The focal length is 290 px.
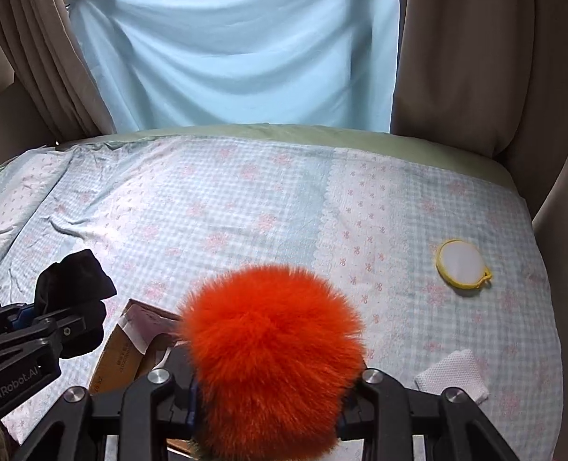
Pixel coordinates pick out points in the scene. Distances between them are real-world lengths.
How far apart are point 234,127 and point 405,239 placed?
1.968 ft

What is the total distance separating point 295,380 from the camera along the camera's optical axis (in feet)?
0.234

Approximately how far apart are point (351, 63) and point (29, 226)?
122.1 centimetres

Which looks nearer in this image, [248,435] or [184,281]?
[248,435]

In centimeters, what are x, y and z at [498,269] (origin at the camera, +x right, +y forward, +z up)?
(43.3, 45.5, -6.8)

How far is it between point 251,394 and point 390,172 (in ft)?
2.160

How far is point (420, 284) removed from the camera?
466 mm

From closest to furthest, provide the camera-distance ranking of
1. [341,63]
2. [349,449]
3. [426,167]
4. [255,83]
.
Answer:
[349,449], [426,167], [341,63], [255,83]

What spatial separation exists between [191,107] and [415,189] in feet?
3.090

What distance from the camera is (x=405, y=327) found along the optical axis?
0.422 metres

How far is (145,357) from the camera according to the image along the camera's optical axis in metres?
0.414

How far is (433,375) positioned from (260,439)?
0.414m

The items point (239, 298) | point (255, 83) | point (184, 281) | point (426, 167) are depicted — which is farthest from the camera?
point (255, 83)

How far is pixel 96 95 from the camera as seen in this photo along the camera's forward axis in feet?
3.061

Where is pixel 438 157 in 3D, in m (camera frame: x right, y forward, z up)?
(0.415, 0.676, 0.199)

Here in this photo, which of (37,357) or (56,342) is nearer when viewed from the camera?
(37,357)

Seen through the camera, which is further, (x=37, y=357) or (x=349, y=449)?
(x=349, y=449)

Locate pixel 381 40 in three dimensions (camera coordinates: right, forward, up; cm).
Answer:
(31.8, 72.7, 60.5)

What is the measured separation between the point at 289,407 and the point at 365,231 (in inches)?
19.99

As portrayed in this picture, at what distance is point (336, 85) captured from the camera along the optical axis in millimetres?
902

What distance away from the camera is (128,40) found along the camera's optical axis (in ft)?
2.793

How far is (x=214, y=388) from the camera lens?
0.233 ft

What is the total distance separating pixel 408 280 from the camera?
47.3 centimetres
